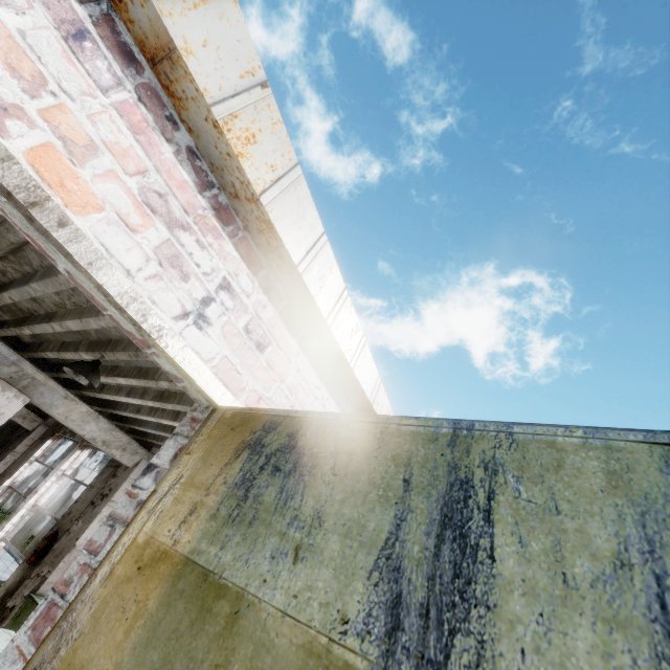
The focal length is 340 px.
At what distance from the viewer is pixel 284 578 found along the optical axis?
3.68 ft

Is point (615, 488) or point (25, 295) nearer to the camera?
point (615, 488)

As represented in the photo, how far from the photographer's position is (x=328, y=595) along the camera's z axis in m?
1.02

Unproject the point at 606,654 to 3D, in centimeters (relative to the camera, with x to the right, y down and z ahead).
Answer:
(56, 66, 69)

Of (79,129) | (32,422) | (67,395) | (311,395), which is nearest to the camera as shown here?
(79,129)

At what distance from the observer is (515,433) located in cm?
111

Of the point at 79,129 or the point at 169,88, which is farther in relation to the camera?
the point at 169,88

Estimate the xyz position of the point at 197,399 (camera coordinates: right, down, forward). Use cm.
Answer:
(-94, 44, 229)

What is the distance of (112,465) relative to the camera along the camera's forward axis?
7.71 m

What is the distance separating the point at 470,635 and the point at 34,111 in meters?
2.39

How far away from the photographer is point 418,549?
1.00 m

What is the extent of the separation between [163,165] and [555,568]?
2.40 m

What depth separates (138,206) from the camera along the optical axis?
1.77m

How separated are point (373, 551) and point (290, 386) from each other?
1.78 meters

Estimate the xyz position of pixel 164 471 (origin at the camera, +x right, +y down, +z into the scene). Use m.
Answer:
(-0.99, 0.80, 1.95)

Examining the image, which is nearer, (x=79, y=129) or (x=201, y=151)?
(x=79, y=129)

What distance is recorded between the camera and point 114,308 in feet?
5.65

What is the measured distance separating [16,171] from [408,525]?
1999mm

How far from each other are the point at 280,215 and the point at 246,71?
868 mm

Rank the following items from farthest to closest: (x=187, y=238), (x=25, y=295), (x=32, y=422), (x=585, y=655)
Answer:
(x=32, y=422)
(x=25, y=295)
(x=187, y=238)
(x=585, y=655)

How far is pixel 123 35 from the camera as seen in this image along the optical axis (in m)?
1.73

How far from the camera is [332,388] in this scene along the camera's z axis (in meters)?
3.26

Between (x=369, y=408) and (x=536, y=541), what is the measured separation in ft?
8.64
